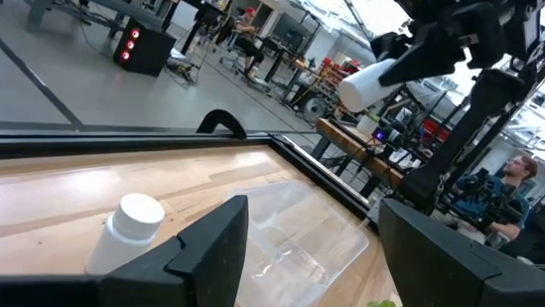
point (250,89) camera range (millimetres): 4856
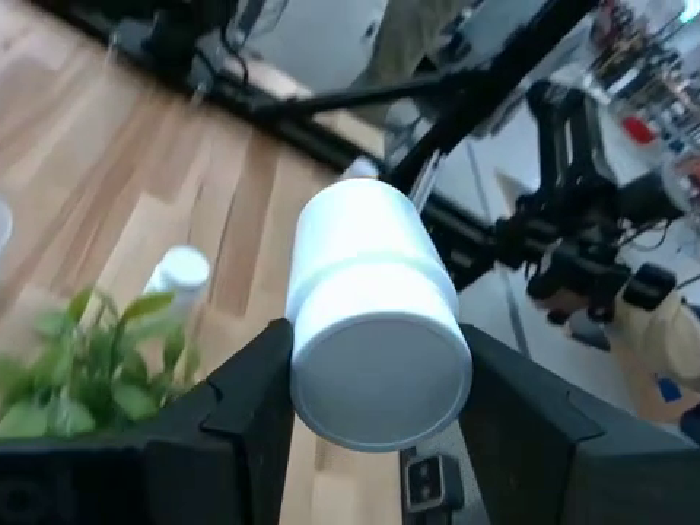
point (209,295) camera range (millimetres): 446
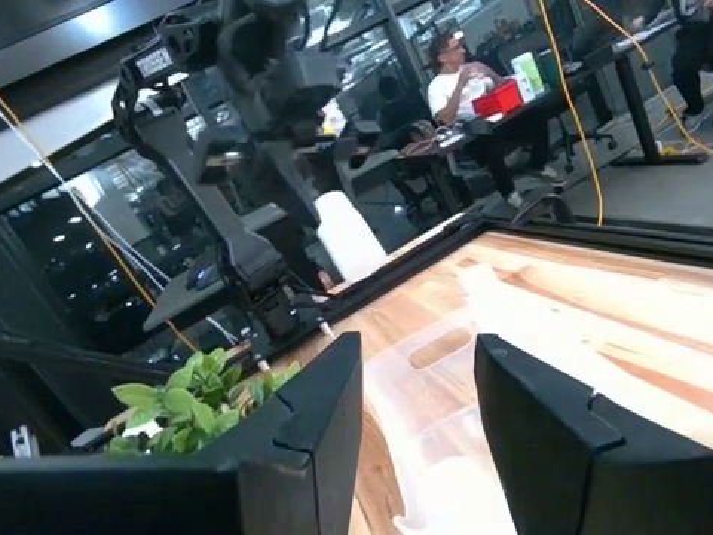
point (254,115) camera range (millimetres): 435
